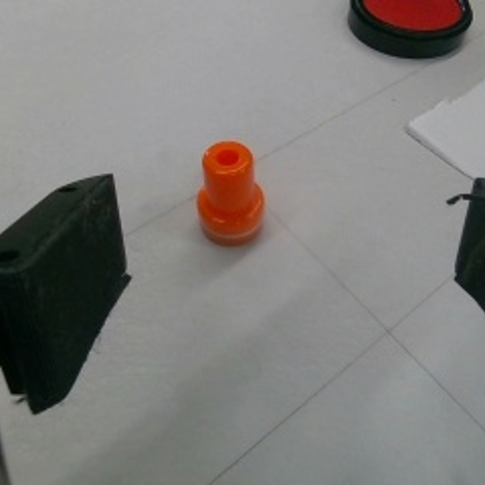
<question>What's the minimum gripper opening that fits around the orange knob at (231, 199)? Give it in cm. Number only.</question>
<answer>2</answer>
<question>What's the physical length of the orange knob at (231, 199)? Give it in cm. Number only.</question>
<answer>4</answer>
